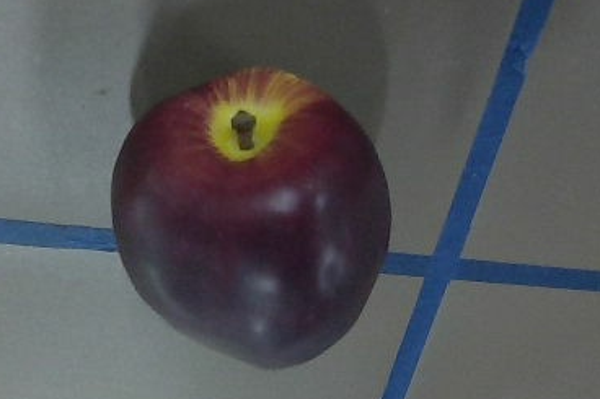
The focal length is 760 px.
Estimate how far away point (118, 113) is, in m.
0.237
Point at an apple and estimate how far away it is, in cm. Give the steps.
Location: (250, 194)
Edge pixels: (122, 145), (377, 273)
Size in the image = √((377 - 122)² + (273 - 145)²) = 285 px
True size ≈ 7.6 cm
Depth = focal length · true size / size in the image = 760 · 7.6 / 285 = 20.3 cm
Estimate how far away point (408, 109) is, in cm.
24.7
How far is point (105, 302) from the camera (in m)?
0.274
